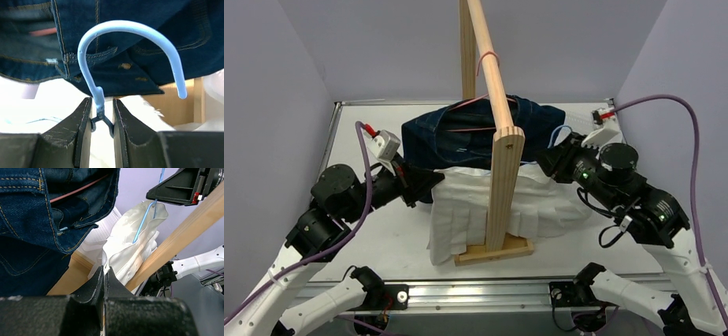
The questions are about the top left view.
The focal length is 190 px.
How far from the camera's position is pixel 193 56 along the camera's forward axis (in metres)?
0.280

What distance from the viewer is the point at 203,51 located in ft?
0.863

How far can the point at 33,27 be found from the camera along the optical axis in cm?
28.4

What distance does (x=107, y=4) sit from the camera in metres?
0.156

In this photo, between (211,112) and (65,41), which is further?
(211,112)

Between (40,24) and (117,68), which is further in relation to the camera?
(117,68)

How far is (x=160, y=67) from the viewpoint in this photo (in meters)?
0.357

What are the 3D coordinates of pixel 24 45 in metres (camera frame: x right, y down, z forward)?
(-0.149, -0.065, 0.311)

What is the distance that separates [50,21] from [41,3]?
3.5cm

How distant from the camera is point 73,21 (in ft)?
0.539

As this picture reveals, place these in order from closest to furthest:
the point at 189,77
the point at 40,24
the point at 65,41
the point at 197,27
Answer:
the point at 65,41
the point at 197,27
the point at 40,24
the point at 189,77

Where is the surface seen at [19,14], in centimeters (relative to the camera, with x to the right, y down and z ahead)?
(-12.9, -9.6, 25.1)

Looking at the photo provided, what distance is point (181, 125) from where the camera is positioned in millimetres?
469

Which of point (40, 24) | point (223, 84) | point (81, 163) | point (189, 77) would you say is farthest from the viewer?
point (223, 84)

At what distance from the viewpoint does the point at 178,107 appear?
493mm

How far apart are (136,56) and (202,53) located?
98 millimetres

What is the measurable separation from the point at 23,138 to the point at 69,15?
0.479ft

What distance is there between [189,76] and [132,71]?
0.106 meters

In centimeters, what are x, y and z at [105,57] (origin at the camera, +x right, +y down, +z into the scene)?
(-0.8, -2.9, 20.7)

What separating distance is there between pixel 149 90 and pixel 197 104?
0.391ft

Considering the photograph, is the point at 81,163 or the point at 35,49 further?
the point at 35,49

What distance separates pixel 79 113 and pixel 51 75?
7.57 inches

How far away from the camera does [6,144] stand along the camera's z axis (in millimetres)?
32
